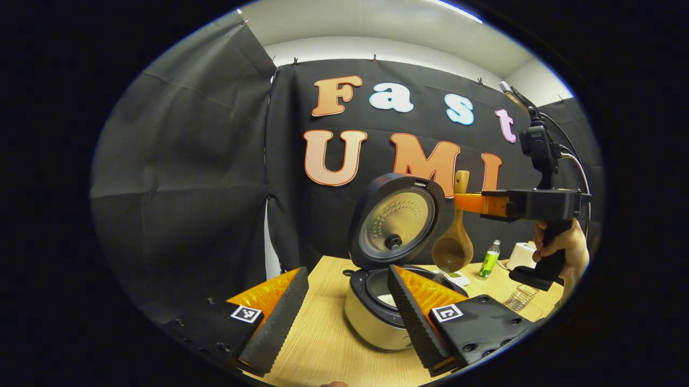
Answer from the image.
(1) quick q: point (292, 294) farther from cam than point (408, 230)? Return a boolean.
Solution: false
(2) Identify whichever of point (358, 126) and point (329, 286) lies farther from the camera.
Solution: I think point (358, 126).
(3) Check whether the distance from the camera to point (386, 183) exceeds 60 centimeters. Return a boolean.
Solution: false
(4) Find the distance between point (397, 227) and the camera.
Solution: 37.2 centimeters, roughly.
(5) How far from the camera would you say point (428, 292) is?
Solution: Looks like 8.9 centimeters.
